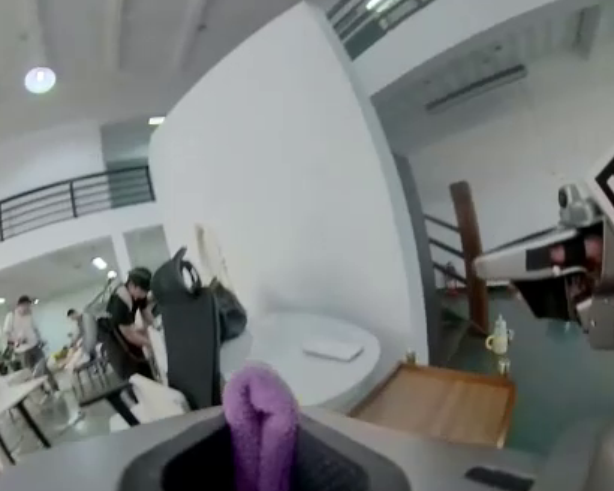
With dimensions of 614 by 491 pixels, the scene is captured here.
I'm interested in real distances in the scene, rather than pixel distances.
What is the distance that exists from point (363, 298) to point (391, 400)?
0.449 meters

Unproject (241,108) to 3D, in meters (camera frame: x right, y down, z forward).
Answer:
(-0.332, -0.793, 1.202)

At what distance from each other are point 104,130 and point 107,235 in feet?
7.971

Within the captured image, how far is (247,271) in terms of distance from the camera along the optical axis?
1.458 meters

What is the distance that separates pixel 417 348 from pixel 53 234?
15.446 feet

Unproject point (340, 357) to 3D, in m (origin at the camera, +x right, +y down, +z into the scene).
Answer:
(0.087, 0.255, 0.490)

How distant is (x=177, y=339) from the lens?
669 millimetres

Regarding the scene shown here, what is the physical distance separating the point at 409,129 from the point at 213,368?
11.738 ft

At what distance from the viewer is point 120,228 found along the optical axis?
3035 mm

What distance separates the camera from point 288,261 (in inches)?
44.84

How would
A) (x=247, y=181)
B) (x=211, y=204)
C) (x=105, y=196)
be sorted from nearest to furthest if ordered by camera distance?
(x=247, y=181)
(x=211, y=204)
(x=105, y=196)

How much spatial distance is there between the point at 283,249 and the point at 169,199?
7.904ft

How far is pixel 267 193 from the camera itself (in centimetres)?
117.5

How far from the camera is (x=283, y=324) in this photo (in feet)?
2.964

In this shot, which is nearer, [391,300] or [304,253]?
[391,300]

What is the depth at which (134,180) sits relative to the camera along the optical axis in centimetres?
346.8

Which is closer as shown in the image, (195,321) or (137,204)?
(195,321)

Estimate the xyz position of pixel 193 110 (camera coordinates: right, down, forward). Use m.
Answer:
(-0.873, -1.183, 1.671)

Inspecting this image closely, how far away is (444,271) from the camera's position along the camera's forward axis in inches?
77.50

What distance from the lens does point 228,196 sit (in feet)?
4.883

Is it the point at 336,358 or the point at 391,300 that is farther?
the point at 391,300

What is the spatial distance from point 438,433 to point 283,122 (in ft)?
3.826

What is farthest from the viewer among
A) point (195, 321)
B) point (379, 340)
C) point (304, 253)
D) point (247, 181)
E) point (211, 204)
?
point (211, 204)
